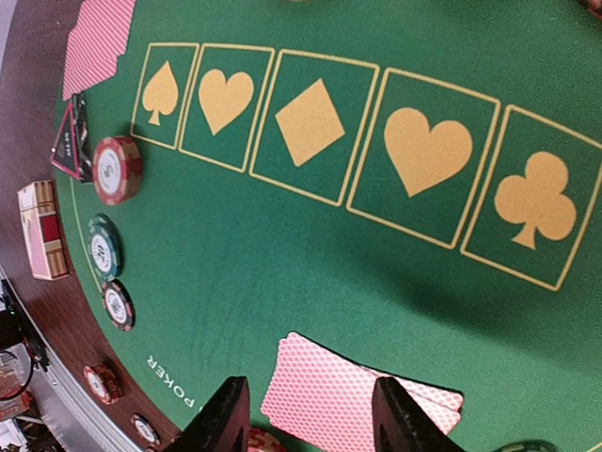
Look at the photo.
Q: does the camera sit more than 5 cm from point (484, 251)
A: Yes
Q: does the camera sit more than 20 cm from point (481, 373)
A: No
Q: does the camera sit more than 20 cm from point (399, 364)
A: No
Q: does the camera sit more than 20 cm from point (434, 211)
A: No
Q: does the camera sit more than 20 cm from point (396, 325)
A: No
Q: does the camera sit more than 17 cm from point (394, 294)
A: No
